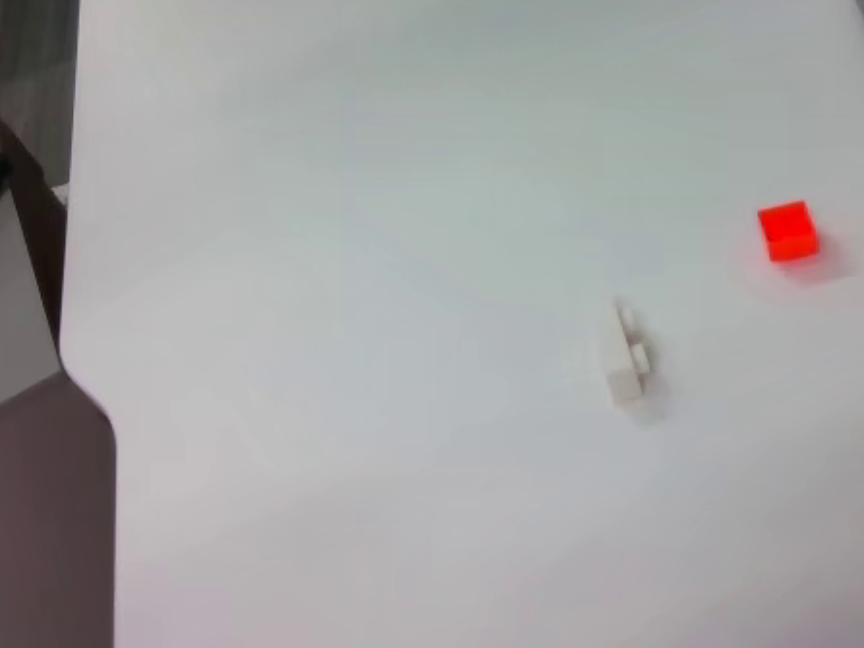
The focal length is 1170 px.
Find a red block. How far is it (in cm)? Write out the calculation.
Location: (791, 233)
Opposite edges: (783, 205), (796, 257)
Apparent size = sqrt((796 - 783)^2 + (257 - 205)^2) = 54 px
Actual size ≈ 1.8 cm
Distance from the camera = focal length * actual size / apparent size = 1170 * 1.8 / 54 = 39.0 cm
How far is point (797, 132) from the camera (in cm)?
42.7
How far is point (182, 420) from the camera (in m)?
0.419
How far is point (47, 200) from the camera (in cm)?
97.5
